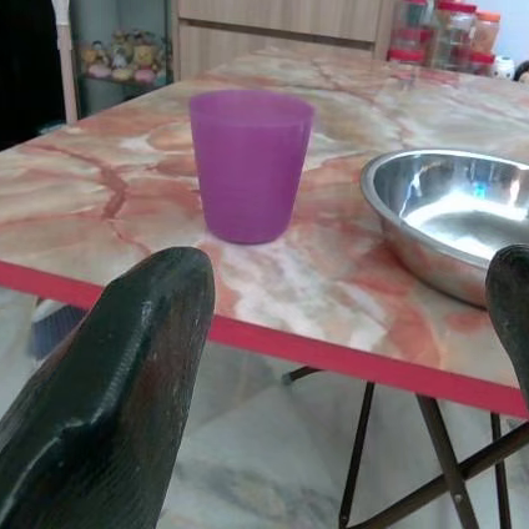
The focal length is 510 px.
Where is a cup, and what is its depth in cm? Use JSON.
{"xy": [251, 162], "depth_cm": 27.7}
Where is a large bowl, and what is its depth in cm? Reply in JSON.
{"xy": [510, 217], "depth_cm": 35.3}
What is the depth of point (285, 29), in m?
1.32
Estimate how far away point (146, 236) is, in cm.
31.3
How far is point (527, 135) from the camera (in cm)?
62.2
